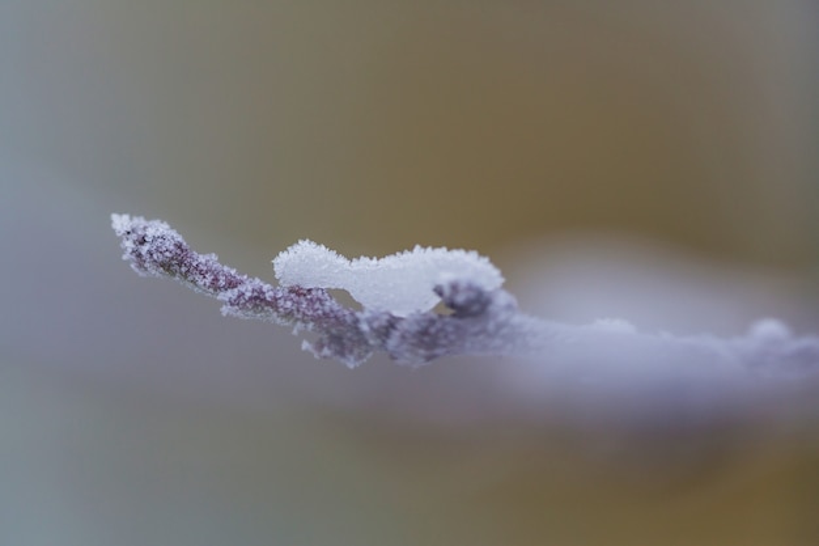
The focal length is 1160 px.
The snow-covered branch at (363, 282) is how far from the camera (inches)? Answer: 3.3 inches or so.
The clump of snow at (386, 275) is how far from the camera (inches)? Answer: 3.2 inches or so.
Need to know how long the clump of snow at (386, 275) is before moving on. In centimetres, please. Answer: It's about 1.6 centimetres long.
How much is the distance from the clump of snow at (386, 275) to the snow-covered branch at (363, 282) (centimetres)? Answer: Roughly 0.2 centimetres.
